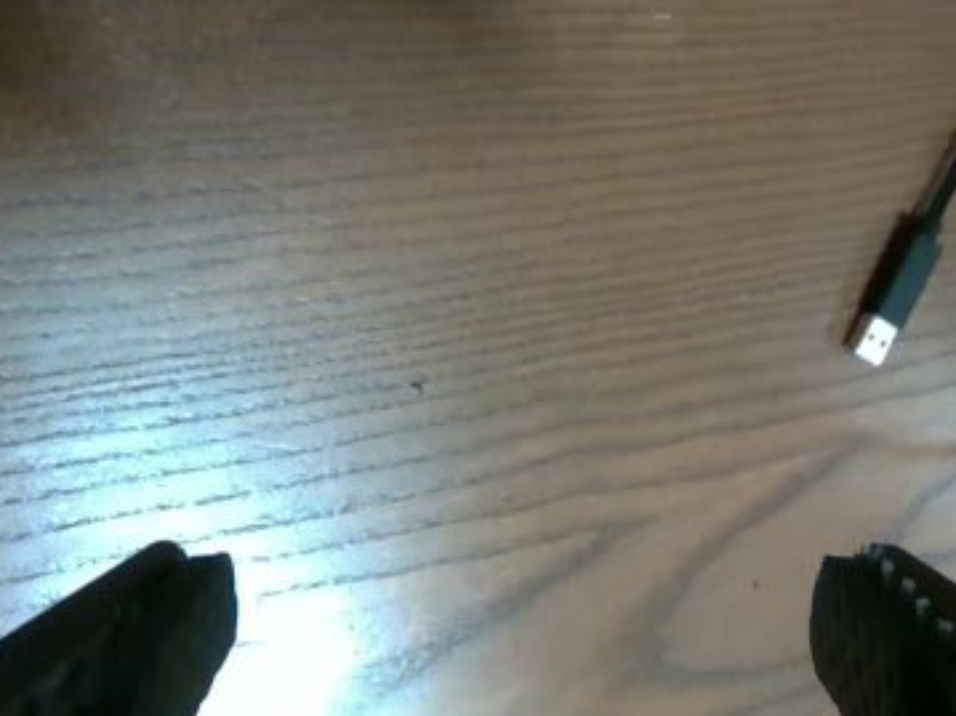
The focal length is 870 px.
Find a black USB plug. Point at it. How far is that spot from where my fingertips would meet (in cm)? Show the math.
Where the fingertips would meet: pixel (519, 596), depth ≈ 9.5 cm
Black USB plug: pixel (909, 259), depth ≈ 24.9 cm
Ahead = object depth − fingertip depth = 24.9 − 9.5 = 15.4 cm
Right of the fingertips ≈ 11.1 cm
Down from the fingertips ≈ -4.3 cm
Straight-line distance = √(ahead² + right² + down²) = √(15.4² + 11.1² + (-4.3)²) = 19.5 cm
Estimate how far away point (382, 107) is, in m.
0.173
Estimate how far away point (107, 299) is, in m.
0.157
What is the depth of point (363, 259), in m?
0.178
